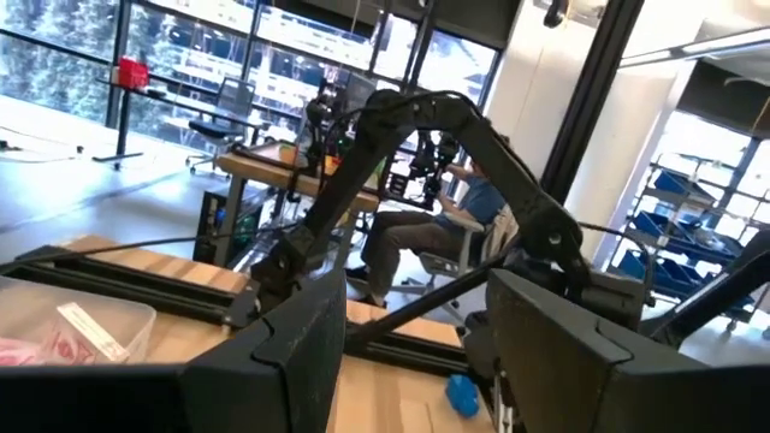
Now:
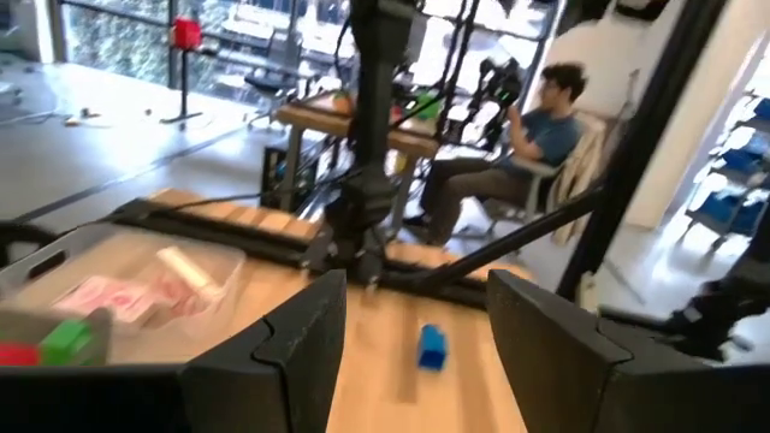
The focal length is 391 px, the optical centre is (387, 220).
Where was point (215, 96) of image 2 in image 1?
[159, 137]
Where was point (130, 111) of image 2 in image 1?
[59, 146]
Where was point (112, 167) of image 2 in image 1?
[28, 205]
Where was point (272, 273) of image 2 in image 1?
[190, 330]
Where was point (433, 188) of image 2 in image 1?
[372, 240]
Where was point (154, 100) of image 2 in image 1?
[88, 137]
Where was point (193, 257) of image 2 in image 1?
[96, 315]
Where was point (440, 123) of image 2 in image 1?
[383, 179]
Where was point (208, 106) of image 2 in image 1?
[150, 147]
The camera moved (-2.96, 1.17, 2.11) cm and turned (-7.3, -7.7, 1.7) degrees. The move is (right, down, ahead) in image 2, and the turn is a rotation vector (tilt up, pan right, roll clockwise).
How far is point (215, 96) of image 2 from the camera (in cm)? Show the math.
Same point in image 1: (159, 137)
Lens distortion: small
With the camera's turn undone = (159, 137) rotated by (7.3, 7.7, -1.7) degrees = (216, 97)
Disparity in x = 216 − 215 = 1 px, too small to triangulate
Depth ≈ 470.0 cm
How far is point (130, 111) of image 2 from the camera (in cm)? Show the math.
Same point in image 1: (59, 146)
Lens distortion: small
With the camera's turn undone = (59, 146) rotated by (7.3, 7.7, -1.7) degrees = (130, 111)
Disparity in x = 130 − 130 = 0 px, too small to triangulate
Depth ≈ 411.5 cm
